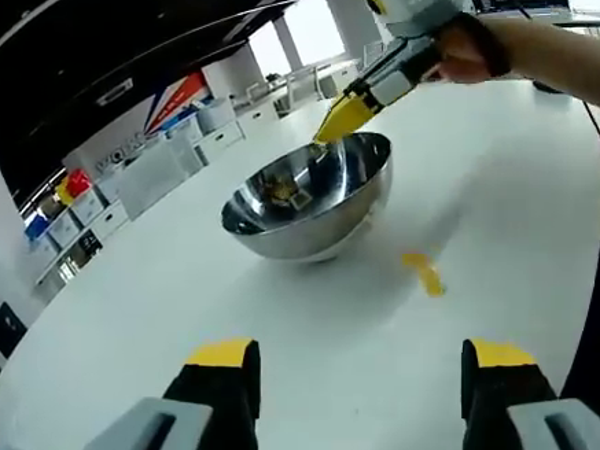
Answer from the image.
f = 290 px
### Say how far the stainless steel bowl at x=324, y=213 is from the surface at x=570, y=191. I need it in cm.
27.1 centimetres

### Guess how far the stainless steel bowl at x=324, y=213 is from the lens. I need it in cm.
23.1 centimetres

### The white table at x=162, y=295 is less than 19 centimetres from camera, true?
No

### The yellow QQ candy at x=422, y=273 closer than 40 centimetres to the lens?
Yes

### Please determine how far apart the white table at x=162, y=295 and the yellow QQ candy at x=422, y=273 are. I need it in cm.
40.5 centimetres

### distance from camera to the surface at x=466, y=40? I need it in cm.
18.5 centimetres

